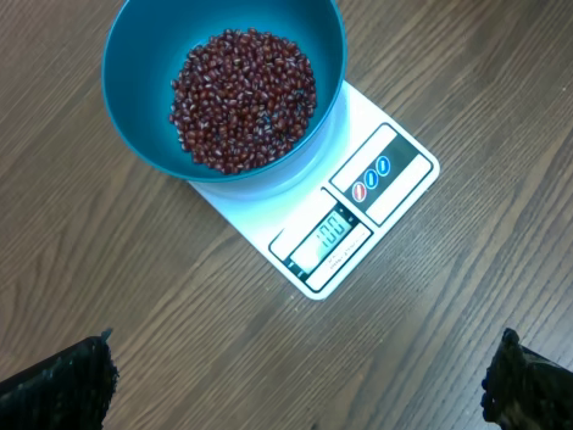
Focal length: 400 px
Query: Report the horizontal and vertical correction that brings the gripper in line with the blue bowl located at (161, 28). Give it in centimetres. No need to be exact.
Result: left 11 cm and up 7 cm
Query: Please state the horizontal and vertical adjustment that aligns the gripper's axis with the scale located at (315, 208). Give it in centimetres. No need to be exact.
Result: right 1 cm and down 6 cm
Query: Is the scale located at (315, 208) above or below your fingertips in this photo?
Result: above
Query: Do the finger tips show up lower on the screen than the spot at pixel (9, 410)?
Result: no
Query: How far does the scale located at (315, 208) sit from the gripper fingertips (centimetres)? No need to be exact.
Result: 23 cm
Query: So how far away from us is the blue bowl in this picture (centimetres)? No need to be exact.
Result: 30 cm
